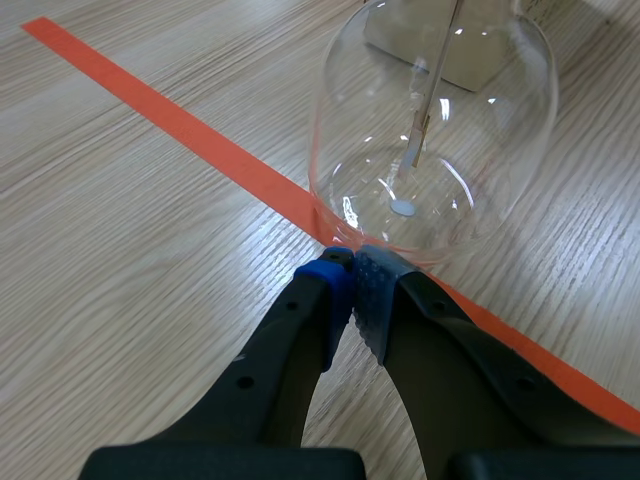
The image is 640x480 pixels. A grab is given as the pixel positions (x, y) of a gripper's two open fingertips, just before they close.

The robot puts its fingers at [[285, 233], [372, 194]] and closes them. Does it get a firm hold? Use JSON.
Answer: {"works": true}

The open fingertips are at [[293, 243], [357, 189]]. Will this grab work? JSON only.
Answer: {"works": true}

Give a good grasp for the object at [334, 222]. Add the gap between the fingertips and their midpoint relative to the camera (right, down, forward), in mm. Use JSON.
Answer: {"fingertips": [[305, 228], [351, 200]], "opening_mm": 29, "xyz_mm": [3, -17, 195]}

